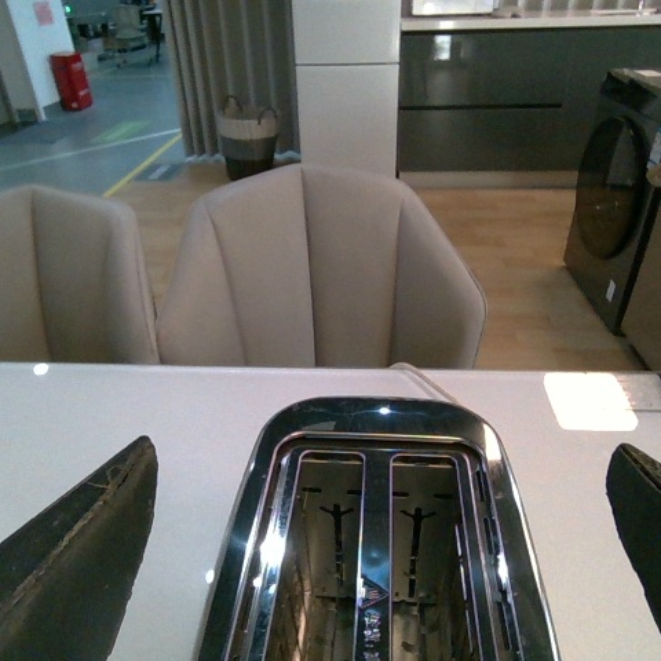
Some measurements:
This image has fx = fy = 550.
(1) Is the toaster at [371, 537] less than 10 cm from where the fingers end? Reply YES or NO.
Solution: NO.
